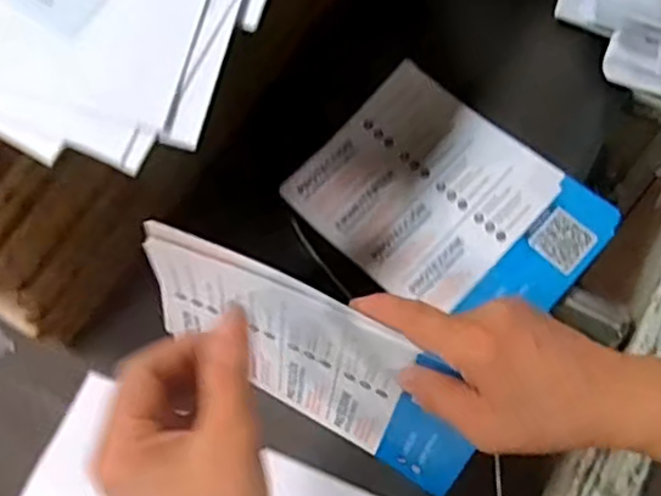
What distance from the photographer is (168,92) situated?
35.6 centimetres

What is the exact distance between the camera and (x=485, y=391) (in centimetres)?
32.8

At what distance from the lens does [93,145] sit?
1.152 feet

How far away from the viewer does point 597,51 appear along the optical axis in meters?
0.577

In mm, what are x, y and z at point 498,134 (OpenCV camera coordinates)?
(131, -89, 555)

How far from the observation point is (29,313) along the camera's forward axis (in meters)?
0.489

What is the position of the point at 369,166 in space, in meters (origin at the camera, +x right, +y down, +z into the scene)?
(0.031, -0.063, 0.556)

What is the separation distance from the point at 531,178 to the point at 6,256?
35.7 centimetres

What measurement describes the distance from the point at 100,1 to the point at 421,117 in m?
0.269

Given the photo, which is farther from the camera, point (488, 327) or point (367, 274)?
point (367, 274)

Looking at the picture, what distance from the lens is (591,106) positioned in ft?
1.891

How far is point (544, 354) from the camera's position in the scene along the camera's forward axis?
322mm

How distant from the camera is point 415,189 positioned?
546 millimetres

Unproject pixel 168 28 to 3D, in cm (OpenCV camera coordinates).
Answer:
(-7.7, -10.5, 36.0)

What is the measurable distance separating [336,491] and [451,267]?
0.578ft

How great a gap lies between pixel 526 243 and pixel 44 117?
333mm

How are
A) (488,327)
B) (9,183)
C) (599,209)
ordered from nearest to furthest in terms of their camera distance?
(488,327) < (9,183) < (599,209)

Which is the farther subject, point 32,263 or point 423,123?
point 423,123

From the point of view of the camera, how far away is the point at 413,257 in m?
0.530

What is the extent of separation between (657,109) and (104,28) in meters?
0.426

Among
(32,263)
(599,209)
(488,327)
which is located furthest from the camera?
(599,209)

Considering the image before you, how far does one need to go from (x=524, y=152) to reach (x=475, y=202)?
57 mm

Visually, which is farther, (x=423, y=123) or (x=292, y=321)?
(x=423, y=123)
